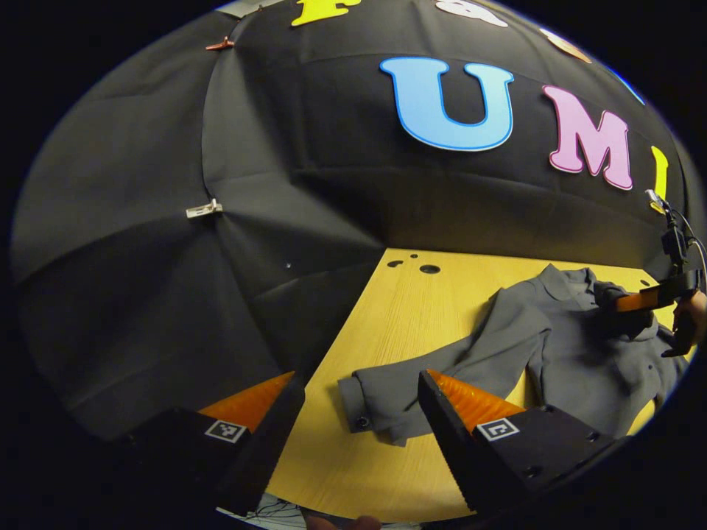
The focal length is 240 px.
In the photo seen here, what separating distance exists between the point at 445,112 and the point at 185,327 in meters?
0.81

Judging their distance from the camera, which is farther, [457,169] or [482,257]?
[482,257]

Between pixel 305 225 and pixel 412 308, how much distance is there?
1.229 ft

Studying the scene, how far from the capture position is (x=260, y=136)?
0.50 metres

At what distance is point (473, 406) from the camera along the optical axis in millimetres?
85

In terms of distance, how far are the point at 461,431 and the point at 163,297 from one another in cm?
55.3

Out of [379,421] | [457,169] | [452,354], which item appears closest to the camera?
[379,421]

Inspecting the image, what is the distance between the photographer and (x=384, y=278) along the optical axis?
0.55 meters

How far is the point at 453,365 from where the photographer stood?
0.28 meters

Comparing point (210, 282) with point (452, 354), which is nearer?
point (452, 354)

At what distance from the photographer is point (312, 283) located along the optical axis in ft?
2.20

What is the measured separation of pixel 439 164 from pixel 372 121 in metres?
0.20

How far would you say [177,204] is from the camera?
1.277 ft

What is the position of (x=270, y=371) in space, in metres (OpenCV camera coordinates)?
(-0.264, 0.379, 0.644)

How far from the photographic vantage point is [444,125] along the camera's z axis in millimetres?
418

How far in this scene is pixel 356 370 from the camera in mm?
272

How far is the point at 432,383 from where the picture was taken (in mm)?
120

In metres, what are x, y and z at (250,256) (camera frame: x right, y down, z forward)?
(-0.267, -0.026, 0.568)

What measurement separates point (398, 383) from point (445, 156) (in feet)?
1.74

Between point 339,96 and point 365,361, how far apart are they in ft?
2.06

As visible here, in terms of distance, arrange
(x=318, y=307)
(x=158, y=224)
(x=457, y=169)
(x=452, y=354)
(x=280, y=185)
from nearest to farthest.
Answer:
(x=452, y=354) < (x=158, y=224) < (x=457, y=169) < (x=280, y=185) < (x=318, y=307)

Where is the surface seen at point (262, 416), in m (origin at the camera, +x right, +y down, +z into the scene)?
(-0.043, 0.080, 0.083)

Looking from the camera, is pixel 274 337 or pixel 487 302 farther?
pixel 274 337
